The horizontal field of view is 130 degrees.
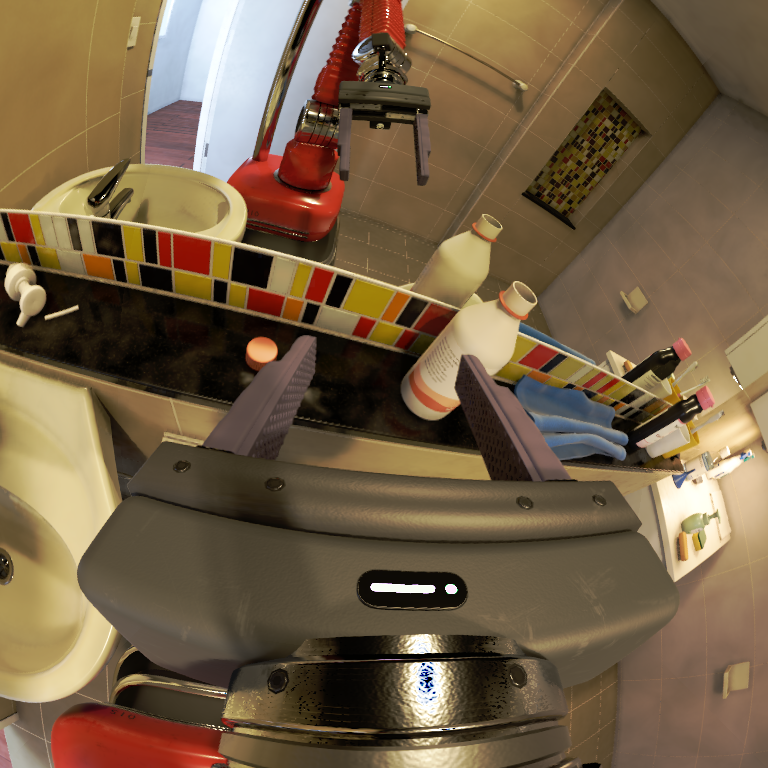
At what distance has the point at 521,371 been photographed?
466 mm

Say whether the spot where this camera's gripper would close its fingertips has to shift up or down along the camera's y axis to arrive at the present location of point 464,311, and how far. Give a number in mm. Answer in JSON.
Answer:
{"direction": "up", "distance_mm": 54}

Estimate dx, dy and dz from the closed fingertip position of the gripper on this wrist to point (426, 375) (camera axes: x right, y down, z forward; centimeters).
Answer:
(4.1, 0.4, 13.5)

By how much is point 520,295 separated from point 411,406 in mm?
175

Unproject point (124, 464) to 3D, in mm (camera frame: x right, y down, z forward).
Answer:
(-525, 163, 531)

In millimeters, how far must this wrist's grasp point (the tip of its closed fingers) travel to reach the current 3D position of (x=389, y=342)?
210

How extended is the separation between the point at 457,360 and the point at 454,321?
0.120ft

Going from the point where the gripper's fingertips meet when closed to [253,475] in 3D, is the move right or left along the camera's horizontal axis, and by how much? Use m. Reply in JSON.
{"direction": "left", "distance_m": 0.032}

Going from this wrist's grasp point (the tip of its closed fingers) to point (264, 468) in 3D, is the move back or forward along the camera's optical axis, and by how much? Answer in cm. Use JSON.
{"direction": "back", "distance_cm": 13.3}

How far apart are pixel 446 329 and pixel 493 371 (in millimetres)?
60

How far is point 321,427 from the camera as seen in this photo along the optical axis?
340 mm

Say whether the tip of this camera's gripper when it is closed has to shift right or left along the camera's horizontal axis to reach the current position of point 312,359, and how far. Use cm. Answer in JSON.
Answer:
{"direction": "left", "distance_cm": 4.4}

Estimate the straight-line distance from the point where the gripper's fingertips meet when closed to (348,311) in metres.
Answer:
0.18

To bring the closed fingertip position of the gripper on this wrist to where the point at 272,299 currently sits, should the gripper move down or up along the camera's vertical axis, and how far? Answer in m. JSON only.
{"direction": "up", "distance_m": 0.080}

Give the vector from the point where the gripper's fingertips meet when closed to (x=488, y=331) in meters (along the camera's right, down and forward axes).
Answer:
(0.089, -0.033, 0.074)

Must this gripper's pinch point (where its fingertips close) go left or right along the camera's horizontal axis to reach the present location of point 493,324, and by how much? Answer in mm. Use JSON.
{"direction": "right", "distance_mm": 93}

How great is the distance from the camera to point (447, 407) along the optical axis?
0.36 meters

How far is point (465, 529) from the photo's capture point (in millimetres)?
65

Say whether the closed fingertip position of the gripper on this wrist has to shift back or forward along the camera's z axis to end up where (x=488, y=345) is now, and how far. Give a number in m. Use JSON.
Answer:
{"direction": "forward", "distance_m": 0.077}

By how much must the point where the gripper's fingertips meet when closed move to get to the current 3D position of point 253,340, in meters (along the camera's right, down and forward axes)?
(-0.137, -0.032, 0.122)
